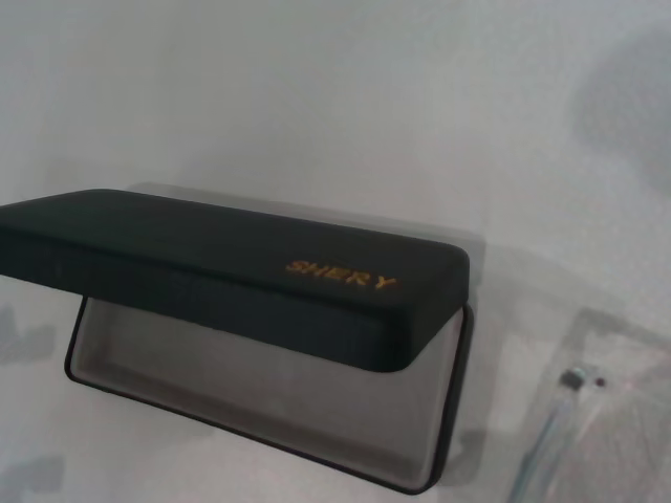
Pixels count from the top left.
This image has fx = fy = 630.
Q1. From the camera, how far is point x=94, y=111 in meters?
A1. 0.309

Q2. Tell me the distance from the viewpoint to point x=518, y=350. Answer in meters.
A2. 0.216

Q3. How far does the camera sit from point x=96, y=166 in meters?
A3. 0.302

